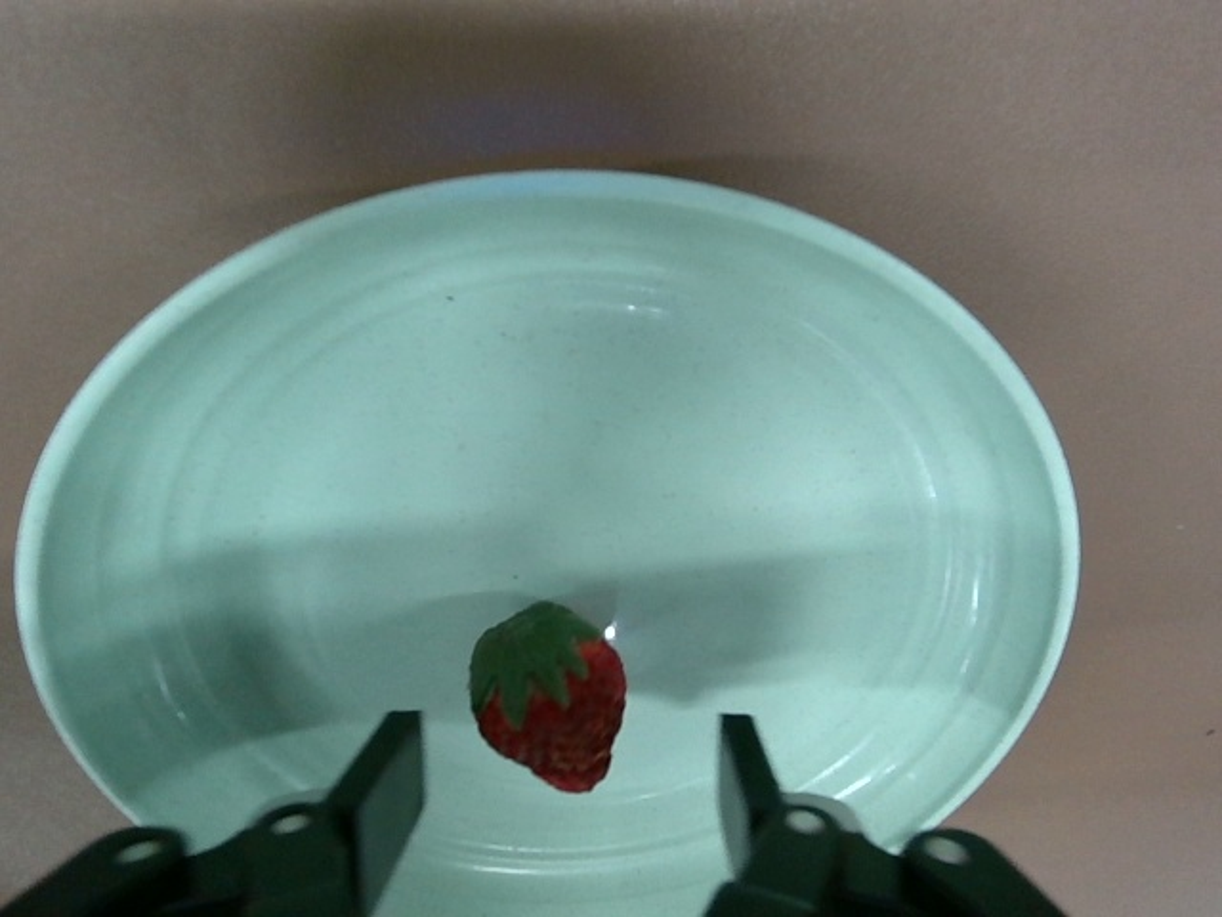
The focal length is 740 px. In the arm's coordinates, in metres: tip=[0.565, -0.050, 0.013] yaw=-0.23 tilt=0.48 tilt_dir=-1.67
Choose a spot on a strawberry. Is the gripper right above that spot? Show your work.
Strawberry: pixel (548, 686)
Spot straight below the gripper: (570, 746)
Gap right in the image ≈ -0.003 m
Gap up in the image ≈ 0.025 m
Image right, in the arm's axes = (cos(yaw), sin(yaw)) = (cos(-0.23), sin(-0.23)) = (0.974, -0.228)
Image up, in the arm's axes = (-sin(yaw), cos(yaw)) = (0.228, 0.974)
Move = gap right × image right + gap up × image up = -0.003 × (0.974, -0.228) + 0.025 × (0.228, 0.974) = (0.003, 0.025) m
Target = tip + move = (0.565, -0.050) + (0.003, 0.025) = (0.568, -0.025) m
Length of the move = √(0.003² + 0.025²) = 0.025 m
Lined up (within 0.02 m)? 0.025 ≥ 0.02, so no
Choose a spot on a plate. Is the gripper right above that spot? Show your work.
Plate: pixel (663, 405)
Spot straight below the gripper: (570, 746)
Gap right in the image ≈ 0.023 m
Gap up in the image ≈ 0.074 m
Image right, in the arm's axes = (cos(yaw), sin(yaw)) = (cos(-0.23), sin(-0.23)) = (0.974, -0.228)
Image up, in the arm's axes = (-sin(yaw), cos(yaw)) = (0.228, 0.974)
Move = gap right × image right + gap up × image up = 0.023 × (0.974, -0.228) + 0.074 × (0.228, 0.974) = (0.039, 0.067) m
Target = tip + move = (0.565, -0.050) + (0.039, 0.067) = (0.604, 0.017) m
Length of the move = √(0.039² + 0.067²) = 0.078 m
Lined up (within 0.02 m)? 0.078 ≥ 0.02, so no
